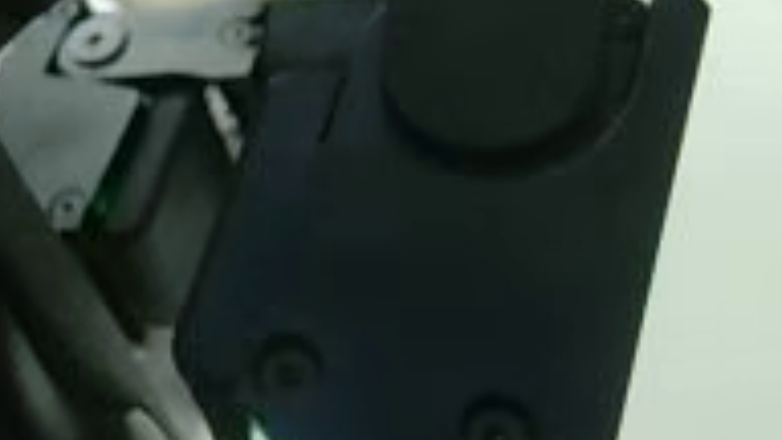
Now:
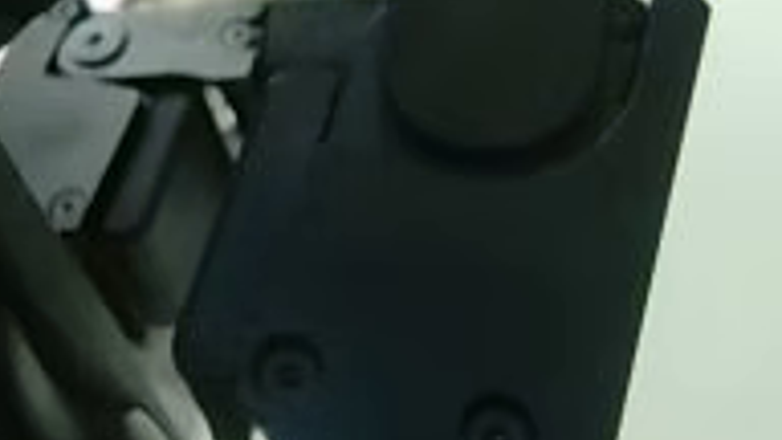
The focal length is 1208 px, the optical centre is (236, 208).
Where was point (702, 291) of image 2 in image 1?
[703, 298]
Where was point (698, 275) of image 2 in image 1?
[699, 282]
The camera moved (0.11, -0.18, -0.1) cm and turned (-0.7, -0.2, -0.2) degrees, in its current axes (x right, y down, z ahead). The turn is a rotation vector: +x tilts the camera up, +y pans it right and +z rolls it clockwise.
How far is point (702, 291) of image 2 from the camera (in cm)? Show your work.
Same point in image 1: (703, 298)
Lens distortion: small
Without the rotation = (703, 298) rotated by (0.7, 0.2, 0.2) degrees = (707, 285)
Parallax in y = 285 − 291 = -6 px, too small to triangulate
Estimated depth ≈ 37.6 cm
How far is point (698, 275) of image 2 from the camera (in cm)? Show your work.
Same point in image 1: (699, 282)
Lens distortion: small
Without the rotation = (699, 282) rotated by (0.7, 0.2, 0.2) degrees = (703, 269)
Parallax in y = 269 − 275 = -6 px, too small to triangulate
Estimated depth ≈ 38.4 cm
